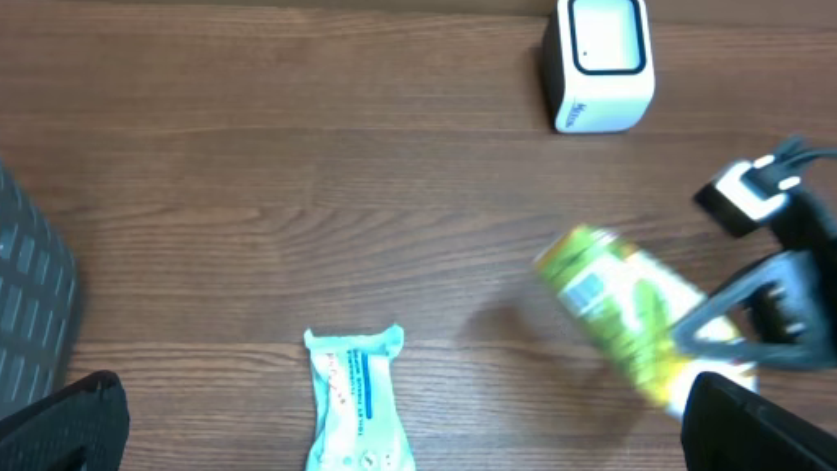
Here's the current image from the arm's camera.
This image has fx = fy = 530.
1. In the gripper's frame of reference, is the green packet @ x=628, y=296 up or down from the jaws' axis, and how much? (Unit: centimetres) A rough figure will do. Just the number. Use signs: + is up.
-10
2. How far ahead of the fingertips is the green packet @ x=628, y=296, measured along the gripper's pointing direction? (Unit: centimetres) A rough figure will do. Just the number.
18
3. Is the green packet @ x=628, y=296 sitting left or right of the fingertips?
right
